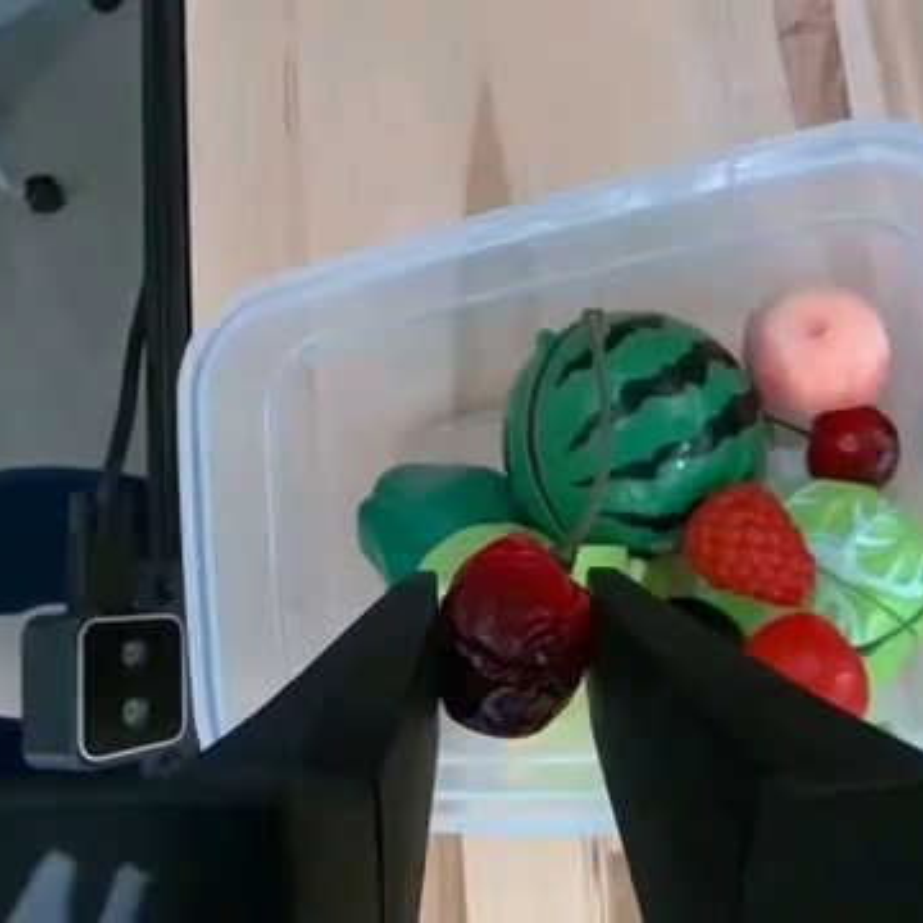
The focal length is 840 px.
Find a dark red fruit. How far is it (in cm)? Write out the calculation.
Position in the image: (516, 631)
Edges: (516, 534), (516, 737)
Apparent size = 737 − 534 = 203 px
Real size ≈ 2.5 cm
Depth = focal length × real size ÷ apparent size = 840 × 2.5 ÷ 203 = 10.3 cm
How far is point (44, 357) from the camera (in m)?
1.487
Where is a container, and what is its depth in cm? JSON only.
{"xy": [278, 362], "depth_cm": 20.8}
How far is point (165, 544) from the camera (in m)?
0.296
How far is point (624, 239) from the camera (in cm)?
17.1
